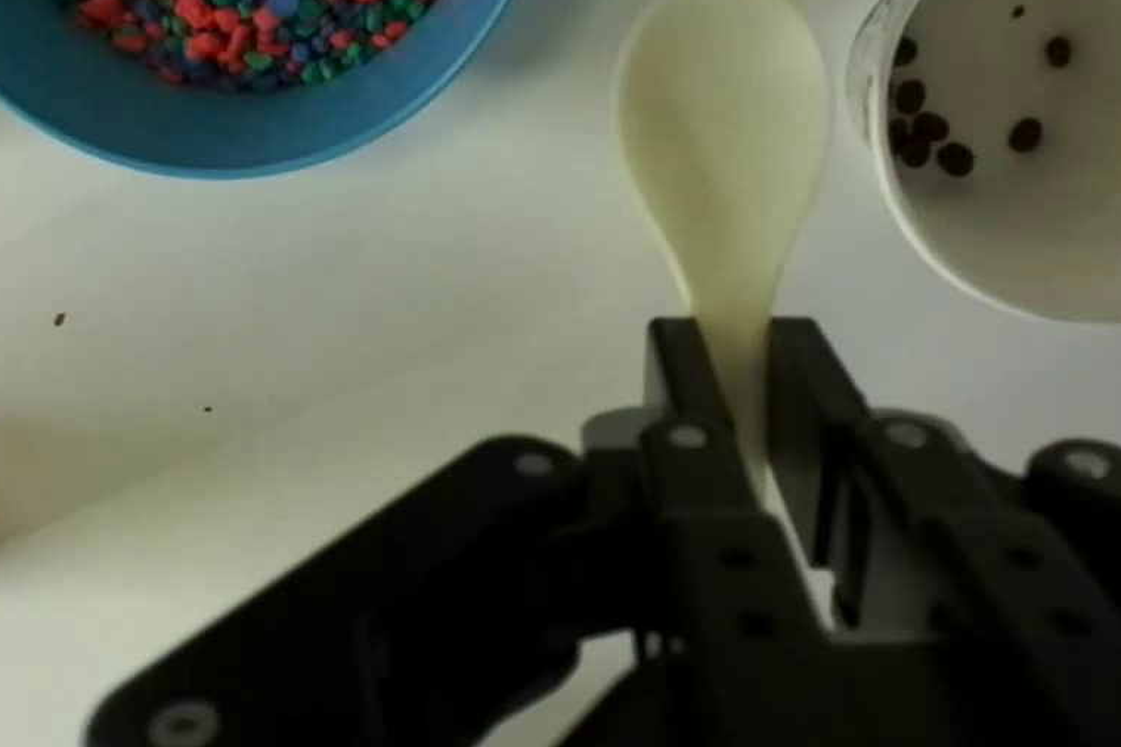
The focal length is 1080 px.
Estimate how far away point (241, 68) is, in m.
0.30
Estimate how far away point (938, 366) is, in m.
0.33
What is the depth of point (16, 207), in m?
0.35
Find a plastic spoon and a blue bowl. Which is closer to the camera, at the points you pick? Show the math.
Plastic spoon: at (724, 101), depth ≈ 19.0 cm
Blue bowl: at (87, 93), depth ≈ 28.7 cm
Depths: 19.0 < 28.7
Closer to the camera: plastic spoon
